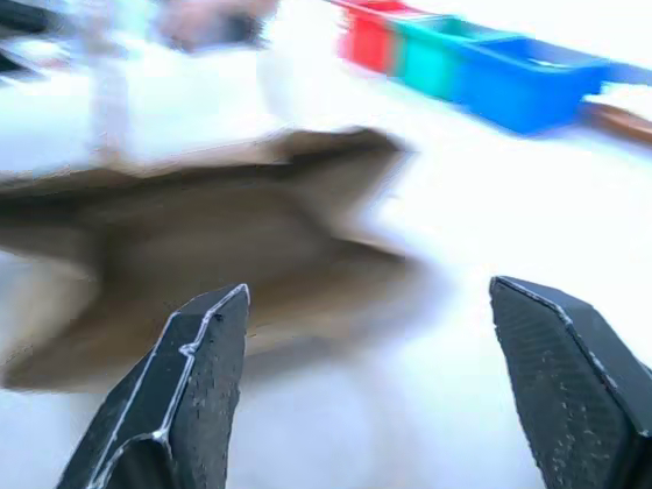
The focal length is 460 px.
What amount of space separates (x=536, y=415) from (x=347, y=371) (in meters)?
0.12

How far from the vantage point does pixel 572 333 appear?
7.1 centimetres

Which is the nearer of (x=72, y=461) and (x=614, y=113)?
(x=72, y=461)

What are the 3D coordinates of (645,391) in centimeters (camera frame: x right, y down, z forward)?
(4.3, 2.0, 6.1)

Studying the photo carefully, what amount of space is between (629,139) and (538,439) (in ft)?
1.59

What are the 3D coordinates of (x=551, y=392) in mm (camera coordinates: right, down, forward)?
(37, 24, 75)

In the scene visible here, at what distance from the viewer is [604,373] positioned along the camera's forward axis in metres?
0.06

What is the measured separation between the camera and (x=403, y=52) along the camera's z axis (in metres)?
0.56

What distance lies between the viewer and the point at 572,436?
0.225ft

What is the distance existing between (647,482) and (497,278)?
48 millimetres

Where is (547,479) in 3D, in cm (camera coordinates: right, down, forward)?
(3.7, 3.9, 7.5)

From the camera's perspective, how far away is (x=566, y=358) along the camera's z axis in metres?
0.07

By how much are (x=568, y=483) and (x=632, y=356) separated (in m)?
0.02

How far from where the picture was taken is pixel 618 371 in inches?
2.50

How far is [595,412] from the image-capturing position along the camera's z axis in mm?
64

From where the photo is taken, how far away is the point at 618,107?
1.600ft

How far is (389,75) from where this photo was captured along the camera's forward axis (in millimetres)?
585

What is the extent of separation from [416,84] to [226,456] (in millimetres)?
541
